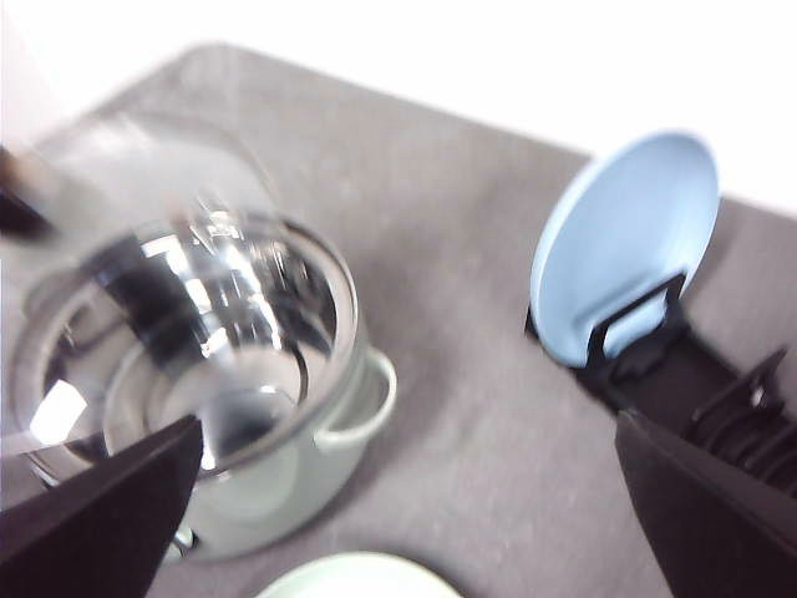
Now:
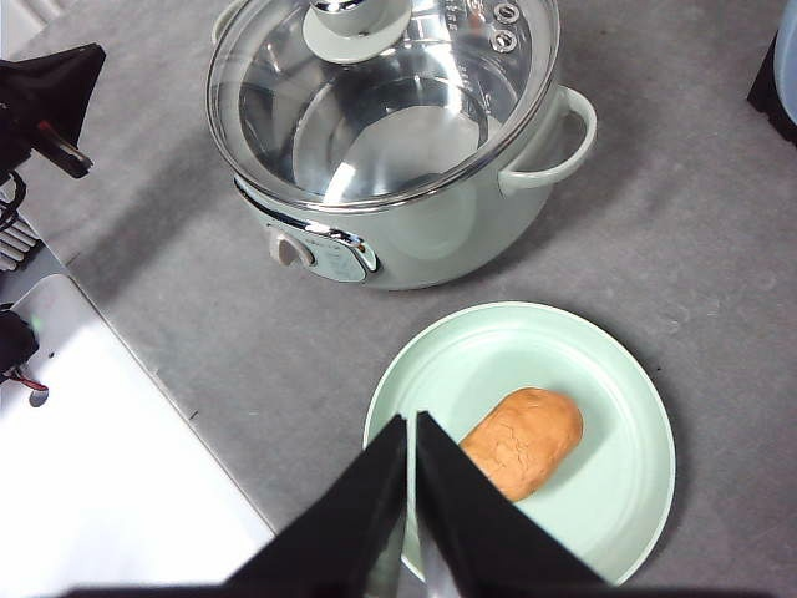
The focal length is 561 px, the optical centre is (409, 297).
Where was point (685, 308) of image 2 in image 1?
[505, 535]
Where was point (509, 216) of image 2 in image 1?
[331, 468]
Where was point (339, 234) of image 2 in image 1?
hidden
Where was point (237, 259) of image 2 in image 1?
hidden
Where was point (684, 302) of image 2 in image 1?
[503, 528]
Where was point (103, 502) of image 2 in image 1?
out of view
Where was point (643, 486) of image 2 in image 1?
out of view
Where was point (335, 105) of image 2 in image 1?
[153, 358]
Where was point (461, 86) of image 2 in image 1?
[280, 334]
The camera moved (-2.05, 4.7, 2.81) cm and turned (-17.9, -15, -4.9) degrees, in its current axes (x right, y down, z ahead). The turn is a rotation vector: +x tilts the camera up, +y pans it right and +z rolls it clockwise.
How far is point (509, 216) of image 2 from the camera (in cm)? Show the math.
Same point in image 1: (331, 468)
Lens distortion: small
With the camera's turn undone = (331, 468) rotated by (17.9, 15, 4.9) degrees = (474, 286)
Parallax in y = 286 − 216 = 70 px
Pixels from centre = 286 − 297 = -11 px
Depth = (focal length × move down − pixels from centre × move ahead) ÷ parallax = (561 × 4.7 − (-11) × 2.81) ÷ 70 = (2636.7 − (-30.91)) ÷ 70 = 2667.61 ÷ 70 = 38.1 cm
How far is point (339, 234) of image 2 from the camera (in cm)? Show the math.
Same point in image 1: hidden, so can't triangulate
Depth ≈ 36.1 cm
